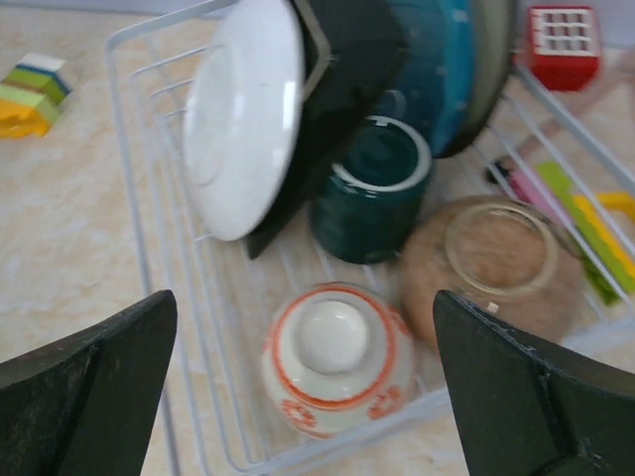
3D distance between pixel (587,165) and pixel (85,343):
44 cm
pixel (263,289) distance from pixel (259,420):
11 cm
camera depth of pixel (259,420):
32 cm
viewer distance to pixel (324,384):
26 cm
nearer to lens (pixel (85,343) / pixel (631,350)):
pixel (85,343)
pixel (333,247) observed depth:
34 cm
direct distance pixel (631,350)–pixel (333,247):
23 cm
